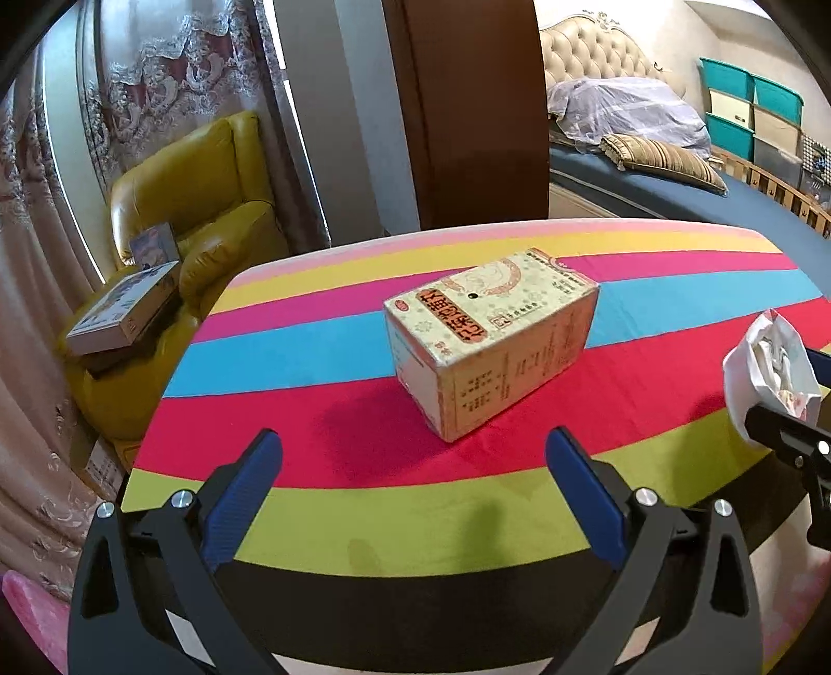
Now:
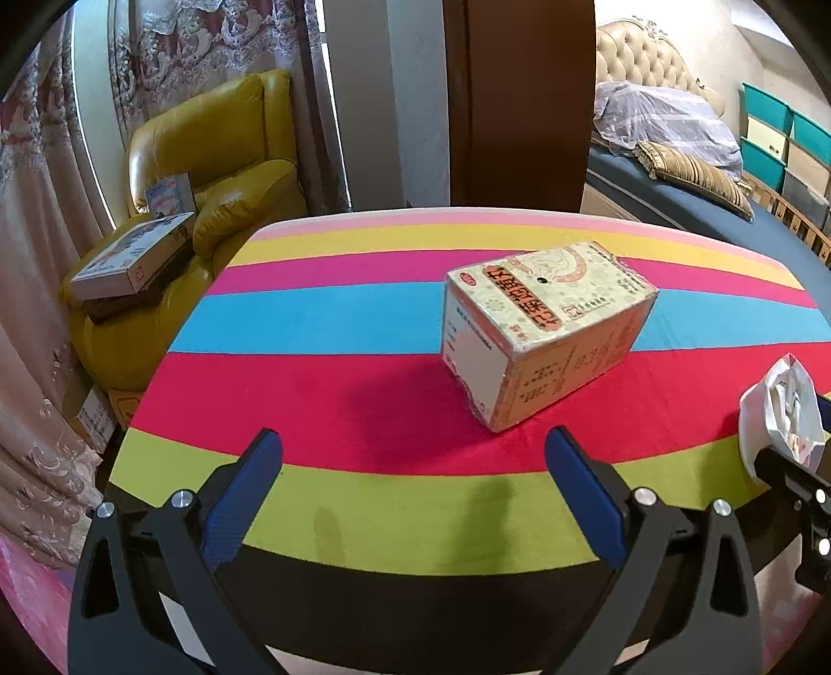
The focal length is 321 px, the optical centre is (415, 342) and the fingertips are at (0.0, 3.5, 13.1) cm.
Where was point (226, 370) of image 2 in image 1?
[214, 409]
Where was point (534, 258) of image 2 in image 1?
[468, 275]
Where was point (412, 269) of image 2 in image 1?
[368, 300]
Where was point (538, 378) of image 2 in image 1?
[475, 388]
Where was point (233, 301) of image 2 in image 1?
[217, 346]
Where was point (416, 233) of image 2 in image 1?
[371, 265]
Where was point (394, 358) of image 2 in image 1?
[357, 384]
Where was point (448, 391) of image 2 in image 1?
[406, 409]
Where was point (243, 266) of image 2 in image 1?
[223, 313]
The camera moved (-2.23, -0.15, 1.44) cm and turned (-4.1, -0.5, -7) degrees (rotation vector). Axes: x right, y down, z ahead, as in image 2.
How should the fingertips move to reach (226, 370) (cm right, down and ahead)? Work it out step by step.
Match in image 1: (214, 409)
Lens distortion: too large to triangulate
Depth ≈ 17.3 cm
Right of the camera ≈ -11.6 cm
Down from the camera ≈ 1.8 cm
From the fingertips = (right, down, depth) − fingertips = (-11.6, 1.8, 17.3) − (0.0, 3.5, 13.1) = (-11.6, -1.7, 4.2) cm
Between the fingers? no
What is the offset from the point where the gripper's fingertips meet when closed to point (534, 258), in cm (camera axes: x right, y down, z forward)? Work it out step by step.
Match in image 1: (468, 275)
Lens distortion: too large to triangulate
Depth ≈ 13.6 cm
Right of the camera ≈ 5.5 cm
Down from the camera ≈ -3.8 cm
From the fingertips = (right, down, depth) − fingertips = (5.5, -3.8, 13.6) − (0.0, 3.5, 13.1) = (5.5, -7.3, 0.5) cm
Between the fingers? no
